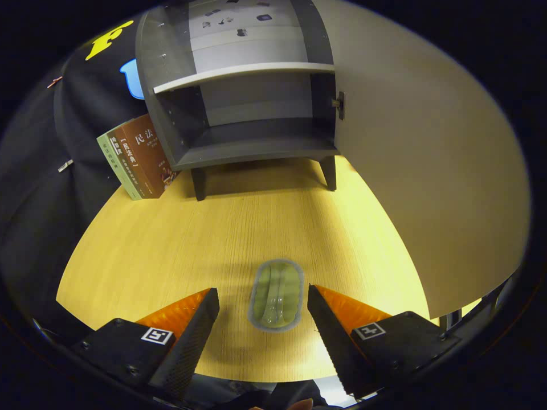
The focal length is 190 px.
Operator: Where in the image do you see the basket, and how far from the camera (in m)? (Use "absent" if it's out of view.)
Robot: absent
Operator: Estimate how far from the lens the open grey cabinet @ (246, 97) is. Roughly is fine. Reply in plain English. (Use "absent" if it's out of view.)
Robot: Measured from the camera, the open grey cabinet @ (246, 97) is 0.52 m away.
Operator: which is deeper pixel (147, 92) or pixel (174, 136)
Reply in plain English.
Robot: When pixel (147, 92) and pixel (174, 136) are compared by camera distance, the farther is pixel (174, 136).
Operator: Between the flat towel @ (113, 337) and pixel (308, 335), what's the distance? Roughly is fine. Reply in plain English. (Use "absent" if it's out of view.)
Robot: absent
